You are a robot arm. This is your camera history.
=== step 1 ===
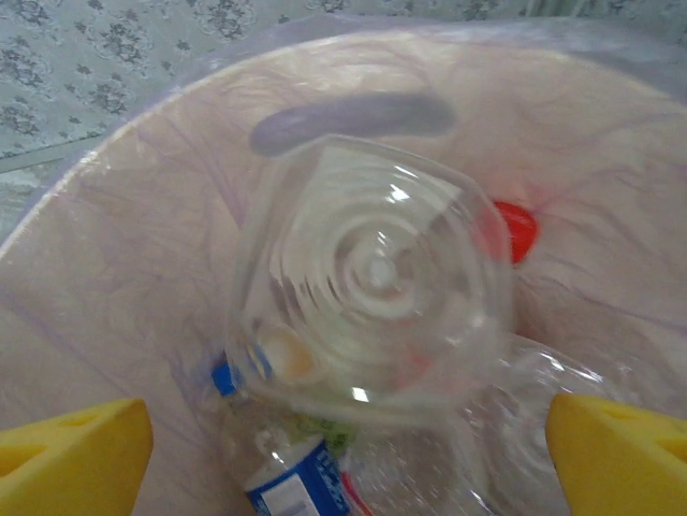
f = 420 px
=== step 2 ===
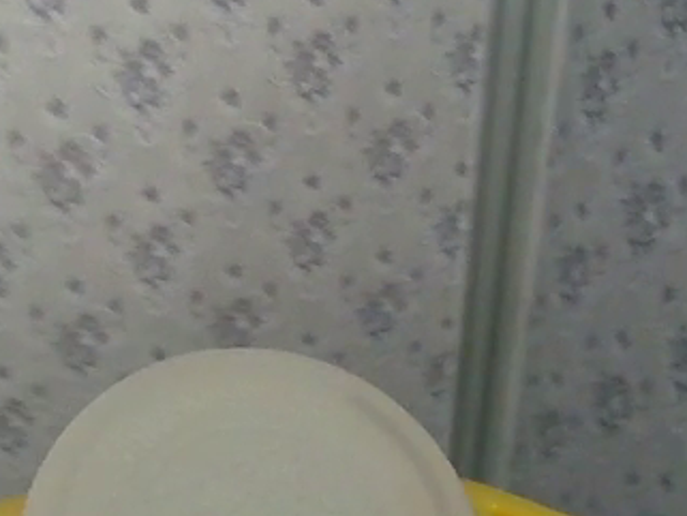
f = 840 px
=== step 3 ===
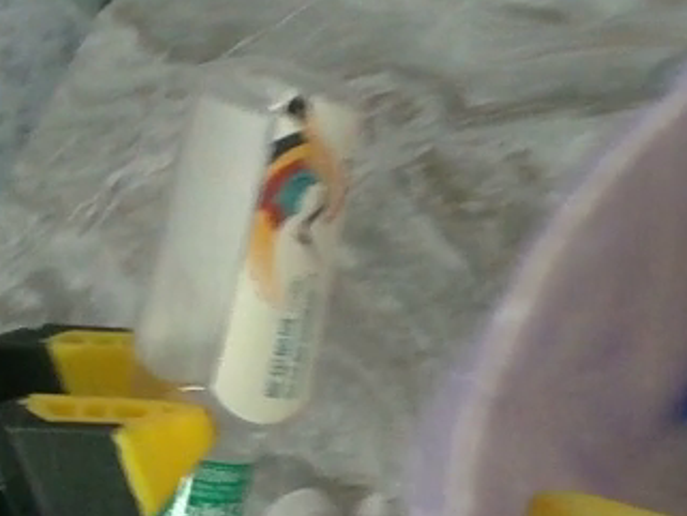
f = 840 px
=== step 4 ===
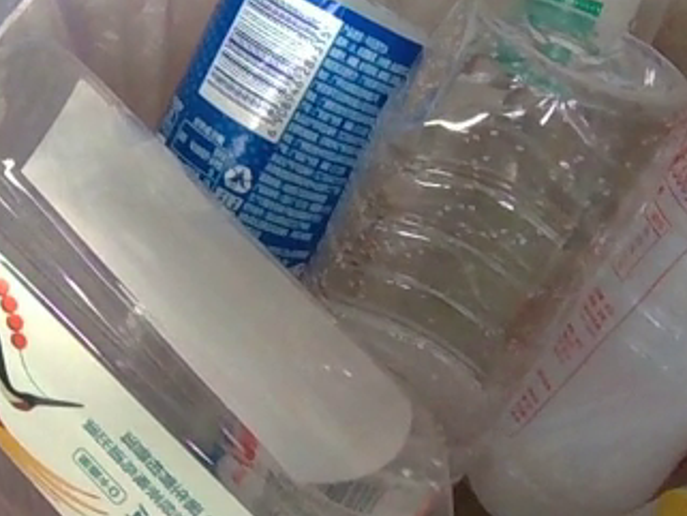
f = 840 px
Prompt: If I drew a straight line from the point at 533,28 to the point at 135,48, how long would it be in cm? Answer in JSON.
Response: {"result_cm": 12.1}

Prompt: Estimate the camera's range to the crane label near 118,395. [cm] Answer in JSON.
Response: {"result_cm": 14.9}

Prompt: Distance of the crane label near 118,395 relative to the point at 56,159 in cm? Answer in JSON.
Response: {"result_cm": 5.4}

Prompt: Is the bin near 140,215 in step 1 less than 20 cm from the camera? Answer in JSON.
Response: {"result": true}

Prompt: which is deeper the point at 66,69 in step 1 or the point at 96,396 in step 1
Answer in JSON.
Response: {"result": "point at 66,69 in step 1"}

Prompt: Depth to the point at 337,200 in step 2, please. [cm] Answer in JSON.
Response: {"result_cm": 61.4}

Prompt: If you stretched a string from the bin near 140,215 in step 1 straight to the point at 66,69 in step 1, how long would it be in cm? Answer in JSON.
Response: {"result_cm": 41.5}

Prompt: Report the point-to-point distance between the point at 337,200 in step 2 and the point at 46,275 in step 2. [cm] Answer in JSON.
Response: {"result_cm": 21.6}

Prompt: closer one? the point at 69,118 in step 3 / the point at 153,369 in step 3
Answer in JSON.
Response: {"result": "point at 153,369 in step 3"}

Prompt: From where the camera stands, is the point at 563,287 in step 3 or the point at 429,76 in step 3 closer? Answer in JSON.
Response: {"result": "point at 563,287 in step 3"}

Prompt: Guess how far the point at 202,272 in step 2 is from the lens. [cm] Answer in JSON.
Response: {"result_cm": 60.5}

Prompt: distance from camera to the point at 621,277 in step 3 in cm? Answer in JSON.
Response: {"result_cm": 20.2}

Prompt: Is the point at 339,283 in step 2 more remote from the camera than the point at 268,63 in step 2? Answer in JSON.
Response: {"result": true}

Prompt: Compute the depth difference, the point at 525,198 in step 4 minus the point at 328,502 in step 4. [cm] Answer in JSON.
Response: {"result_cm": 2.6}

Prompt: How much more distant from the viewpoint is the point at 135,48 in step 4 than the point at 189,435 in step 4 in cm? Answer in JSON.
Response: {"result_cm": 9.4}

